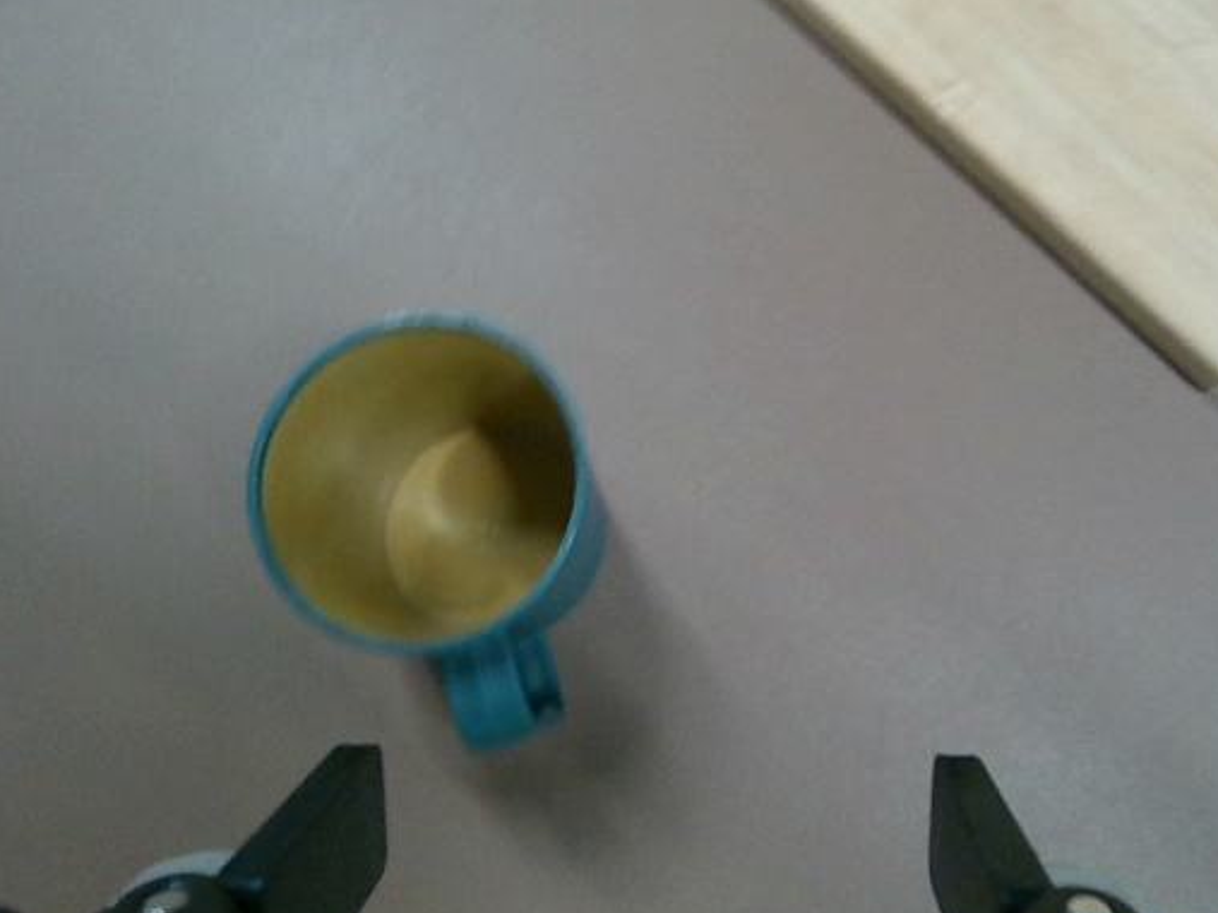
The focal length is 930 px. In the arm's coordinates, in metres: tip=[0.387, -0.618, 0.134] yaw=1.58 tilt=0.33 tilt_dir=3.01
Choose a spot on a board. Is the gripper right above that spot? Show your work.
Board: at (1199, 70)
Where the gripper would land: (668, 747)
Offset right in the image ≈ 0.202 m
Offset up in the image ≈ 0.242 m
Image right, in the arm's axes = (cos(yaw), sin(yaw)) = (cos(1.58), sin(1.58)) = (-0.009, 1.000)
Image up, in the arm's axes = (-sin(yaw), cos(yaw)) = (-1.000, -0.009)
Move = offset right × image right + offset up × image up = 0.202 × (-0.009, 1.000) + 0.242 × (-1.000, -0.009) = (-0.244, 0.200) m
Target = tip + move = (0.387, -0.618) + (-0.244, 0.200) = (0.143, -0.418) m
Distance to move = √((-0.244)² + 0.200²) = 0.315 m
Lined up (within 0.02 m)? 0.315 ≥ 0.02, so no
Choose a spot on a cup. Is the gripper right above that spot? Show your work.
Cup: at (426, 512)
Where the gripper would land: (668, 747)
Offset right in the image ≈ -0.082 m
Offset up in the image ≈ 0.078 m
Image right, in the arm's axes = (cos(yaw), sin(yaw)) = (cos(1.58), sin(1.58)) = (-0.009, 1.000)
Image up, in the arm's axes = (-sin(yaw), cos(yaw)) = (-1.000, -0.009)
Move = offset right × image right + offset up × image up = -0.082 × (-0.009, 1.000) + 0.078 × (-1.000, -0.009) = (-0.077, -0.083) m
Target = tip + move = (0.387, -0.618) + (-0.077, -0.083) = (0.310, -0.701) m
Distance to move = √((-0.077)² + (-0.083)²) = 0.113 m
Lined up (within 0.02 m)? 0.113 ≥ 0.02, so no
